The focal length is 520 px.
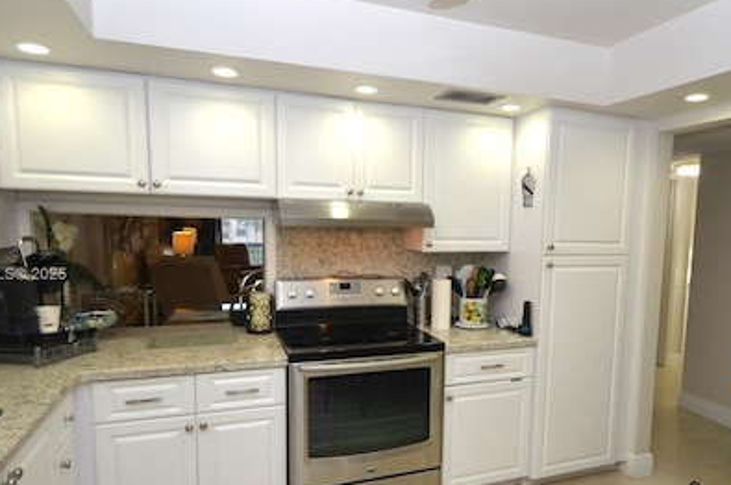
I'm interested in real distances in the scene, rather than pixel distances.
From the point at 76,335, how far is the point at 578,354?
2519 mm

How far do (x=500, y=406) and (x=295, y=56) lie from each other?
2009mm

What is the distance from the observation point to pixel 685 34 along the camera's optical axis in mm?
2137

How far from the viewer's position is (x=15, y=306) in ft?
7.25

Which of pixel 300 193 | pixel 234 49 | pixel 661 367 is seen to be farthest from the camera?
pixel 661 367

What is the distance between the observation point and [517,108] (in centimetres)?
275

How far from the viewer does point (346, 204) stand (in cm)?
263

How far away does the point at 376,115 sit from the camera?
2.73 meters

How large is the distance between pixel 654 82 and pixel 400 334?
1.76m

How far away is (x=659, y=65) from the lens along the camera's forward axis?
7.43 ft

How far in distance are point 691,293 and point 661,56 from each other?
254cm

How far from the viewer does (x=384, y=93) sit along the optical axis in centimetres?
258

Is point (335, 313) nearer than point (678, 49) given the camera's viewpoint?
No

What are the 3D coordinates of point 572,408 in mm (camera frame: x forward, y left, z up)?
(2815, -1208, -963)

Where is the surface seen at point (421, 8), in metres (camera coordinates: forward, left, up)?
(2.27, -0.25, 1.00)

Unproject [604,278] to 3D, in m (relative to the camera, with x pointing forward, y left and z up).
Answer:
(2.83, -1.38, -0.21)

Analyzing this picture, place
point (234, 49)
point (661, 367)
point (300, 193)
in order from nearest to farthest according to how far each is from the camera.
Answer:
1. point (234, 49)
2. point (300, 193)
3. point (661, 367)

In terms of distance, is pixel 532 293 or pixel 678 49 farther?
pixel 532 293

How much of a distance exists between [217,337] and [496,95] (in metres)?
1.88

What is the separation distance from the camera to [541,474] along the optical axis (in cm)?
278

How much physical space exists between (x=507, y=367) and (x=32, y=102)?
2.52 metres

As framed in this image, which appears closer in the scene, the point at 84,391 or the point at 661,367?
the point at 84,391

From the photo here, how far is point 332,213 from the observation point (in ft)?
8.42
